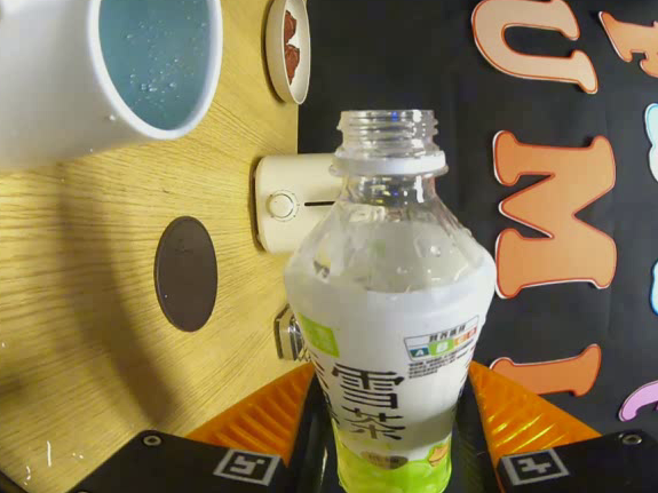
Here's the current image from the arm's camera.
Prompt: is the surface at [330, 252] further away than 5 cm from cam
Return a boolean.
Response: true

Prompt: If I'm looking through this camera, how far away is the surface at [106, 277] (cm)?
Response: 23.2 cm

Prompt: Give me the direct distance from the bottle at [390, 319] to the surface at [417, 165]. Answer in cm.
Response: 4.0 cm

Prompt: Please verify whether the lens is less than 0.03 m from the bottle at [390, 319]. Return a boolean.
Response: false

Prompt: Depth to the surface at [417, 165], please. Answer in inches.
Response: 3.2 in

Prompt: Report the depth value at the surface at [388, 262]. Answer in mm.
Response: 84 mm

